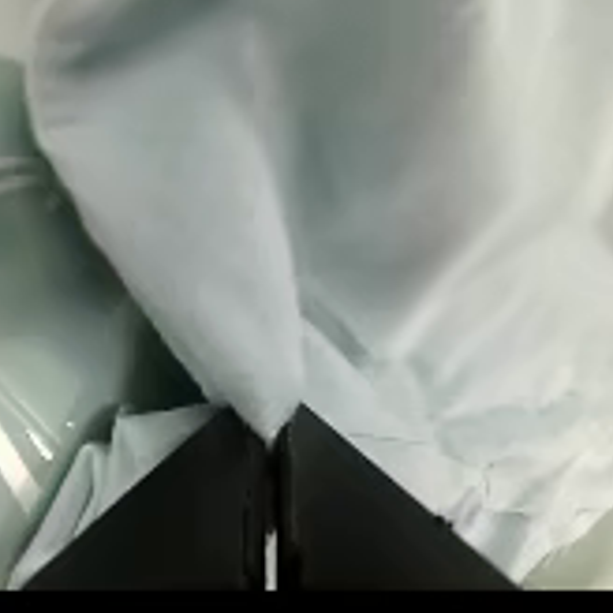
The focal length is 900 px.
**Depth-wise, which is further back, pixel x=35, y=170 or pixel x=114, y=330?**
Pixel x=114, y=330

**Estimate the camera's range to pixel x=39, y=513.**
19.1 cm

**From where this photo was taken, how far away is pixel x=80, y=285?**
17.0 cm

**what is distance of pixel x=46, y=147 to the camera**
15.1 cm

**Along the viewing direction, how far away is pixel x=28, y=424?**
17.7 cm

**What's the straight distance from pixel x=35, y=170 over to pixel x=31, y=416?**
5.2 cm

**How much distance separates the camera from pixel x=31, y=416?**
17.7 cm

